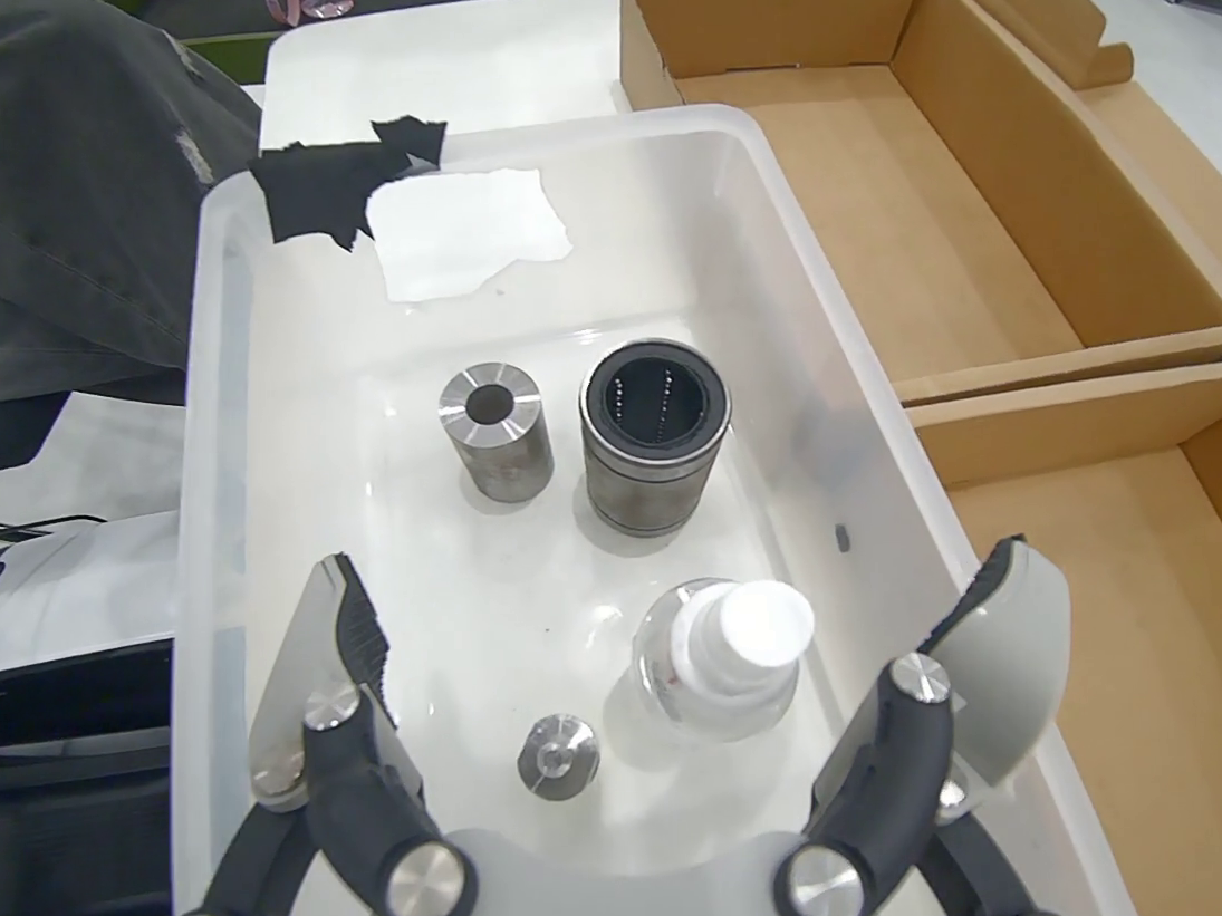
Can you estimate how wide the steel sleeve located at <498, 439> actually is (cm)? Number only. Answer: 3.5
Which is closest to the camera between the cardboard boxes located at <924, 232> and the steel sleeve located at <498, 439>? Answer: steel sleeve
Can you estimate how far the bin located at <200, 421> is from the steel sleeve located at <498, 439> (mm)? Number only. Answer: 86
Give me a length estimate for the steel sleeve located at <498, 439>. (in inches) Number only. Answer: 2.3
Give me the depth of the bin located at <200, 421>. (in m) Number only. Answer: 0.142
